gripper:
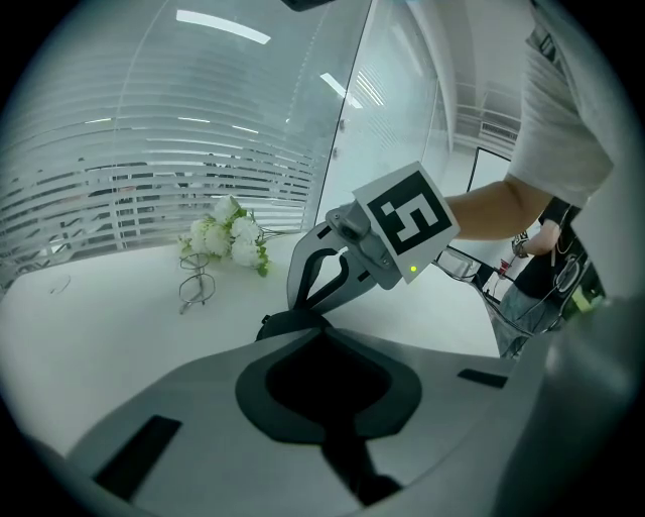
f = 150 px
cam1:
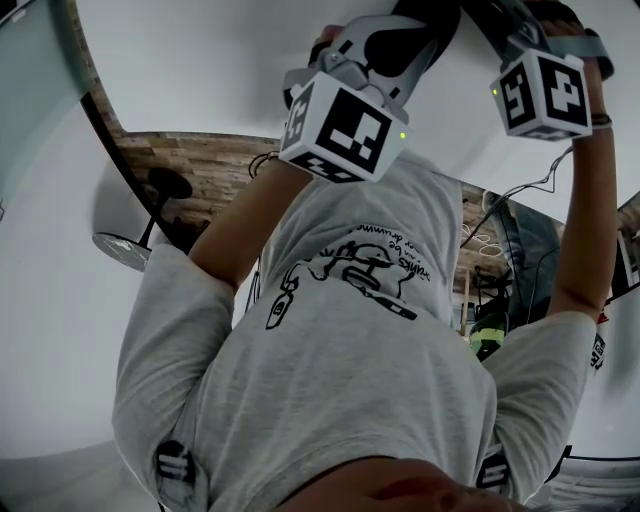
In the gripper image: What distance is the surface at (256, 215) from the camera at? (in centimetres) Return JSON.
{"estimate_cm": 37.5}
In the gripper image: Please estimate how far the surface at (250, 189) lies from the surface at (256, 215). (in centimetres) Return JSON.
{"estimate_cm": 7.1}
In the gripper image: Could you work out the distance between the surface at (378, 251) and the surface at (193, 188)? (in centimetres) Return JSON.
{"estimate_cm": 35.3}
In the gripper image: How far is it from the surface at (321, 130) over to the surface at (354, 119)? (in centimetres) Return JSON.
{"estimate_cm": 15.6}
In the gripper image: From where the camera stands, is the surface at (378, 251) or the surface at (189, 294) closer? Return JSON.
{"estimate": "surface at (378, 251)"}
